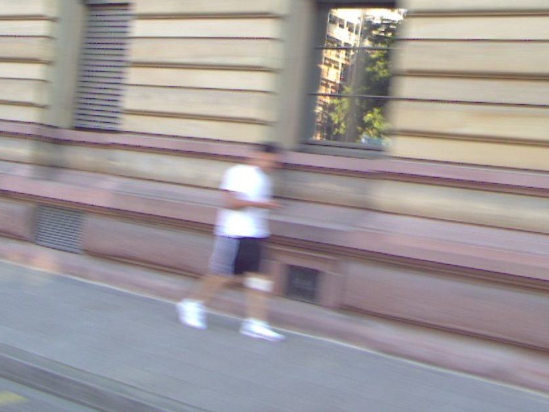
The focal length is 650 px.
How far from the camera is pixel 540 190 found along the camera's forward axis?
5.32 metres

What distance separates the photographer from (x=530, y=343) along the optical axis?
205 inches

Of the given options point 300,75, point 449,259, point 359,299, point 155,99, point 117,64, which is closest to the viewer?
point 449,259

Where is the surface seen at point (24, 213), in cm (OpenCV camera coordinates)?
(-309, 10, 845)

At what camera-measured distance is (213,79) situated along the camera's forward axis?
7240 millimetres

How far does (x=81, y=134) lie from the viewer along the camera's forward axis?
863 cm

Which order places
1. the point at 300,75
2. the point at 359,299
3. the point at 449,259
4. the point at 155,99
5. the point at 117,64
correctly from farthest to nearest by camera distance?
the point at 117,64
the point at 155,99
the point at 300,75
the point at 359,299
the point at 449,259

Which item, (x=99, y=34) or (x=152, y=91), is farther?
(x=99, y=34)

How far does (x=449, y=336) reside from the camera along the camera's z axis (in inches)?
224

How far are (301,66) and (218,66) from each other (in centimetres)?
89

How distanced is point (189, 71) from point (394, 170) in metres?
2.79

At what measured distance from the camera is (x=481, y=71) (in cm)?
567

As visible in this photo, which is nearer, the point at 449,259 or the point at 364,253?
the point at 449,259

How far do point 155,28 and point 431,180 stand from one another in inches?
149

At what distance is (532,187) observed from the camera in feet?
17.5

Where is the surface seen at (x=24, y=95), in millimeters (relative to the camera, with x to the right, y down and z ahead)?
(-3190, -1357, 8733)

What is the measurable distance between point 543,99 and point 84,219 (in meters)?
5.37

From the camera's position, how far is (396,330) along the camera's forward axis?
19.3 ft

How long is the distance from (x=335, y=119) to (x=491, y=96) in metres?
4.49

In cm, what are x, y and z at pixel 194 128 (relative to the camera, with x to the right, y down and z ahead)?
(-87, -82, 734)

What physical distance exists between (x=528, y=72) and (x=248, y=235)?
111 inches

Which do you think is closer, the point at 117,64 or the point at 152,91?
the point at 152,91

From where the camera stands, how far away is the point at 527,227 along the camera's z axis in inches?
212
